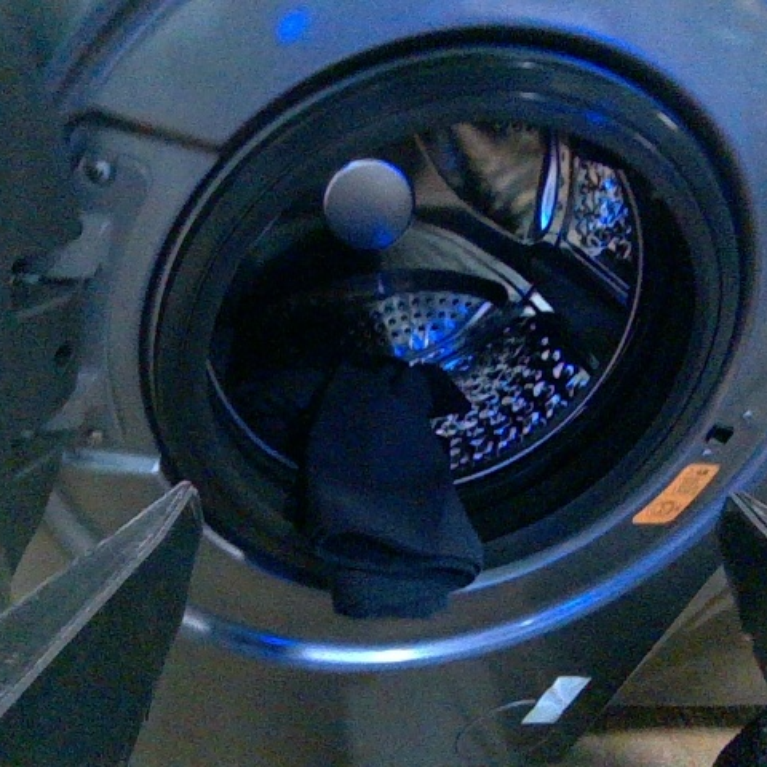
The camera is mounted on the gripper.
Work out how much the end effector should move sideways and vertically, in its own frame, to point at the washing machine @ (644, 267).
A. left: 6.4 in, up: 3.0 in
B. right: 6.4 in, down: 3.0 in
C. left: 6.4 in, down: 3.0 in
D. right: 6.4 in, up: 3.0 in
B

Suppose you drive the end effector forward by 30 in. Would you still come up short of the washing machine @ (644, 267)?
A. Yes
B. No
B

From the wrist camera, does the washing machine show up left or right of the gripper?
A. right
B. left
A

